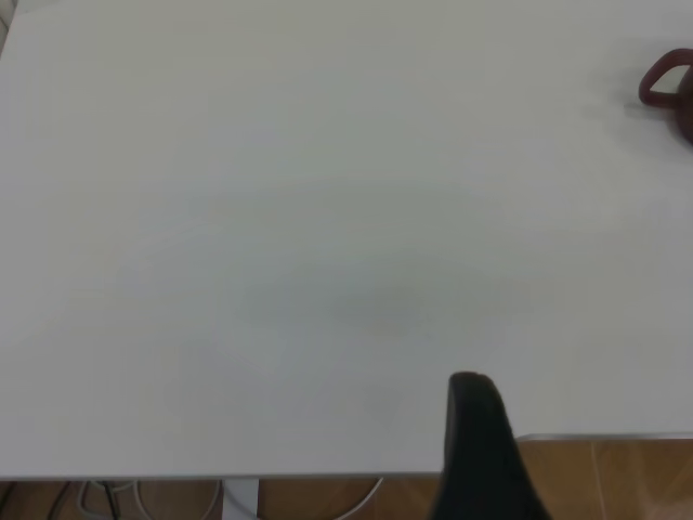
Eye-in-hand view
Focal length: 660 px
deeper object, the point at (37, 374) vs the point at (73, 18)	point at (73, 18)
the point at (77, 432) distance to camera (inches)	18.7
the point at (417, 47) depth value (inches)	24.8
